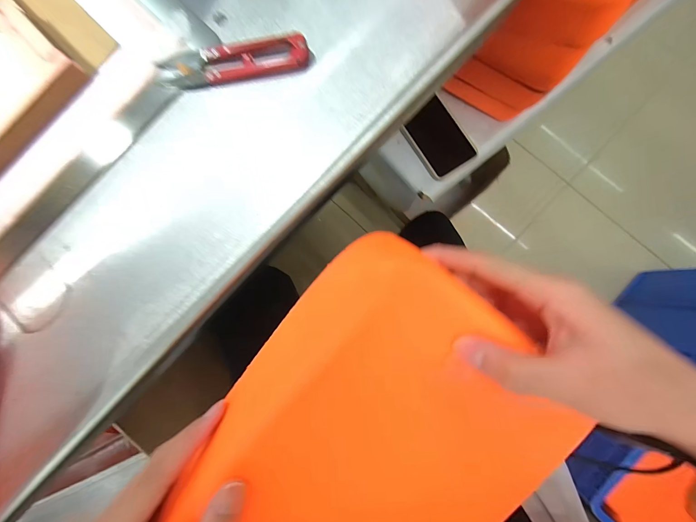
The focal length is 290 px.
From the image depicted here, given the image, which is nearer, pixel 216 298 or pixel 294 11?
pixel 216 298

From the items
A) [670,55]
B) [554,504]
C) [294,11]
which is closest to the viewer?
[554,504]

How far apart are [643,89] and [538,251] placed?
103.6cm

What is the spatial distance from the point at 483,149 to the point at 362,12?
279mm

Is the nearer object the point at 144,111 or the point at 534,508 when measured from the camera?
the point at 144,111

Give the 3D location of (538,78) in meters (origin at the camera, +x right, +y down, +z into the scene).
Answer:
(0.242, -0.232, 0.373)

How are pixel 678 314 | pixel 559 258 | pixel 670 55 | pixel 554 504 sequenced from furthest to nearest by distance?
pixel 670 55 > pixel 559 258 > pixel 678 314 > pixel 554 504

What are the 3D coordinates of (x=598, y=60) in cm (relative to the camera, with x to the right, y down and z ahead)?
(41.8, -33.4, 49.1)

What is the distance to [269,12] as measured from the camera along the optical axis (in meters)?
0.42

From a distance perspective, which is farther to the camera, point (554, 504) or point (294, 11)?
point (294, 11)

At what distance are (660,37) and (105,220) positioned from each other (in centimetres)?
202.5

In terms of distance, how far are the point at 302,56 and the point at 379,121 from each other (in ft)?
0.24

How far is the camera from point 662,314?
80.4 centimetres

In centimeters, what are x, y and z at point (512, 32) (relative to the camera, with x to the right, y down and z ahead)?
(18.0, -25.1, 32.2)

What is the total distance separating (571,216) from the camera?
1005 millimetres

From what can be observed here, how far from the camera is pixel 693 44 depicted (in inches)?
47.24

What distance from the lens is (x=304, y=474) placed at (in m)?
0.17

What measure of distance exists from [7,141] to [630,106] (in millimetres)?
2115

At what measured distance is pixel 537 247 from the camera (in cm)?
109.7

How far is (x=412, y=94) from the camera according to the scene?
0.22 meters

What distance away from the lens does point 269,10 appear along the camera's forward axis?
1.386 ft

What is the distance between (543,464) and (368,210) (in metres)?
0.97

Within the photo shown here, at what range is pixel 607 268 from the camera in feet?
3.22
